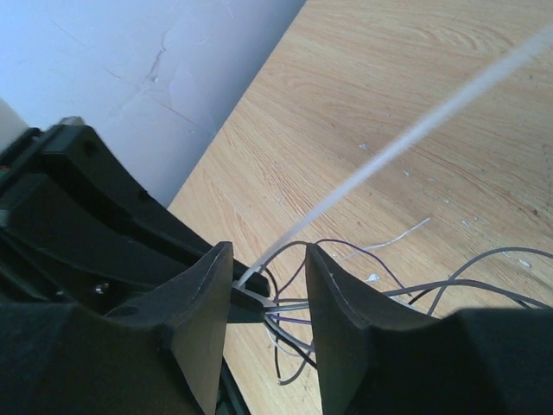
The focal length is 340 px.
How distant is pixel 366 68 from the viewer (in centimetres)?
42.7

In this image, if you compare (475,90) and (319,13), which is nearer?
(475,90)

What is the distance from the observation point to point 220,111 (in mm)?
662

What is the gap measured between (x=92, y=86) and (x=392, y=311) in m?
0.595

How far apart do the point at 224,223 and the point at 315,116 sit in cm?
20.9

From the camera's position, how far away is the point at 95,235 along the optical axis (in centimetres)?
13.9

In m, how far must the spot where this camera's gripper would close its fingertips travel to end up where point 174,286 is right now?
0.060

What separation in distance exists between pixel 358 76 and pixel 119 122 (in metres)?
0.401

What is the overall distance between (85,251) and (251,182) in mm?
381

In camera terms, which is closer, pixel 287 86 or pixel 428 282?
pixel 428 282

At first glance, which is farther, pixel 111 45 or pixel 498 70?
pixel 111 45

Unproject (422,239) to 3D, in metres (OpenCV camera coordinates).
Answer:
(0.135, 0.028, 0.316)

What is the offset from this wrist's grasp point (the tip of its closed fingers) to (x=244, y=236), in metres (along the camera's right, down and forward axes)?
(-0.042, 0.020, 0.333)

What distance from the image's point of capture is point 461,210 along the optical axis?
30.1cm

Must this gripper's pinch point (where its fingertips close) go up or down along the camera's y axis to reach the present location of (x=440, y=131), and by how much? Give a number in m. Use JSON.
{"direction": "up", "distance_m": 0.096}

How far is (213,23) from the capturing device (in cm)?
57.1

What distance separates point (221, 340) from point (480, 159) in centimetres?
28.8

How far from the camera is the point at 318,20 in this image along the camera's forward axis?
0.527 m

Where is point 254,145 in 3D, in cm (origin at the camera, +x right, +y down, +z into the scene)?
(-3.8, -10.0, 53.3)

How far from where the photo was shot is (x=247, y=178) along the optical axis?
519 millimetres

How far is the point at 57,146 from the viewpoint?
0.138 meters

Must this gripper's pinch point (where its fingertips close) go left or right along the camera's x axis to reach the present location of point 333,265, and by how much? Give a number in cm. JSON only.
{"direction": "right", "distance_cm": 2.4}

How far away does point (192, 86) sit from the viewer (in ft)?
1.996

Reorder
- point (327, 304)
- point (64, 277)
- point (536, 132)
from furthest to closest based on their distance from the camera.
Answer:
point (536, 132) > point (64, 277) > point (327, 304)

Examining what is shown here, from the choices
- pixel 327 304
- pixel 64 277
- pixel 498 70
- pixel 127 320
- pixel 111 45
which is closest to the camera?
pixel 127 320

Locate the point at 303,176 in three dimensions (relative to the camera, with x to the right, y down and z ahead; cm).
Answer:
(3.3, -4.2, 44.3)

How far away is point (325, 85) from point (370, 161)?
152mm
